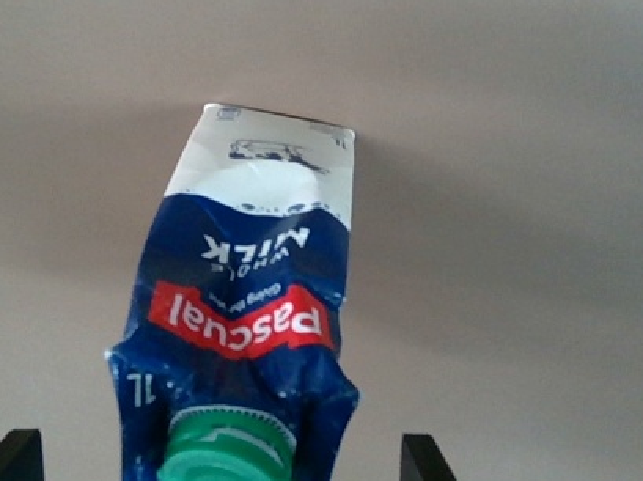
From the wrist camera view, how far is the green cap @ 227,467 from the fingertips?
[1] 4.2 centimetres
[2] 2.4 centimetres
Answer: [2]
